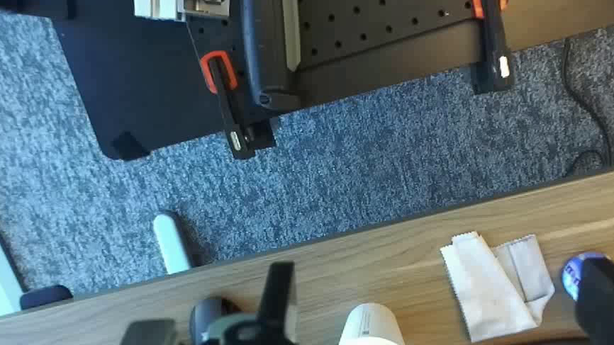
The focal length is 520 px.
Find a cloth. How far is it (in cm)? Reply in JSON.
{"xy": [502, 281], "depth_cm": 56.7}
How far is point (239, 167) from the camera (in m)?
1.305
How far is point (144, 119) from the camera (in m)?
0.550
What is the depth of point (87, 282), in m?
1.417
